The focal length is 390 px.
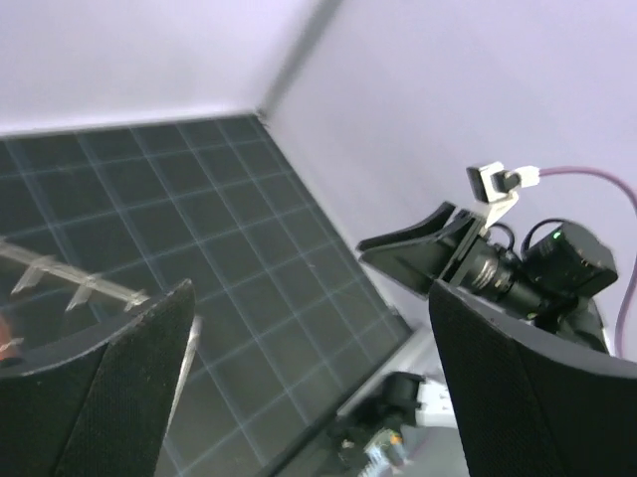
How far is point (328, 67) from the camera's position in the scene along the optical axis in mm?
935

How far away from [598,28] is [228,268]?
74.0 cm

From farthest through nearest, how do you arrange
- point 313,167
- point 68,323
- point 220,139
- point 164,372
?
point 313,167
point 220,139
point 68,323
point 164,372

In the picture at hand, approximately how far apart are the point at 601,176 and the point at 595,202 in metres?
0.05

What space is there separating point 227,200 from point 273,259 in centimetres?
16.5

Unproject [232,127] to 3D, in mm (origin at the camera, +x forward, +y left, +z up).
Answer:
(973, 217, 283)

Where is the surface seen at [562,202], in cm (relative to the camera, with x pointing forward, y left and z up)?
(70.8, -44.5, 7.1)

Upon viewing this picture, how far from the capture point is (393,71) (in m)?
0.83

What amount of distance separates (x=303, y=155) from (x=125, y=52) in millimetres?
491

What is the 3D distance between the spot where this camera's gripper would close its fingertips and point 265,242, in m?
0.70

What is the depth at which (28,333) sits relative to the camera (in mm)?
538

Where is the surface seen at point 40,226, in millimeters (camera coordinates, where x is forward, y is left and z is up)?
(617, 445, 24)

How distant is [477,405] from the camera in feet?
0.34

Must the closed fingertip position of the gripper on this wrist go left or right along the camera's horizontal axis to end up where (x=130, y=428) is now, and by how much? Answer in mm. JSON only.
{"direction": "left", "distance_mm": 44}

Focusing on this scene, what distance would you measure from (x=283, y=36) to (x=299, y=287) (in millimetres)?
581

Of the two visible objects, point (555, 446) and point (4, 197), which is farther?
point (4, 197)

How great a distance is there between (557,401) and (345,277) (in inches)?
33.42

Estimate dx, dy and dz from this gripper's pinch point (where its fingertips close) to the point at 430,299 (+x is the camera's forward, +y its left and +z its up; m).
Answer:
(-0.002, -0.045, -0.004)

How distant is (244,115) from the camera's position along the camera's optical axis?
1019 mm

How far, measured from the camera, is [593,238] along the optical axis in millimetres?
386

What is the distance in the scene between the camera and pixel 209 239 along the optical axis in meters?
0.77

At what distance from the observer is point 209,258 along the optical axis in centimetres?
75.0

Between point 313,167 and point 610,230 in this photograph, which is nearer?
point 610,230

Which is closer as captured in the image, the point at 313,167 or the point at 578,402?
the point at 578,402

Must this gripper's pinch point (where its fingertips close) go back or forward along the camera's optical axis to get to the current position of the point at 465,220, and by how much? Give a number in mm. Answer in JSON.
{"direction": "forward", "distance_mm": 231}

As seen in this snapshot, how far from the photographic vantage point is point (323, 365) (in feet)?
2.51

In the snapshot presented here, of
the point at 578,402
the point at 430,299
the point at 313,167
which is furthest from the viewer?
the point at 313,167
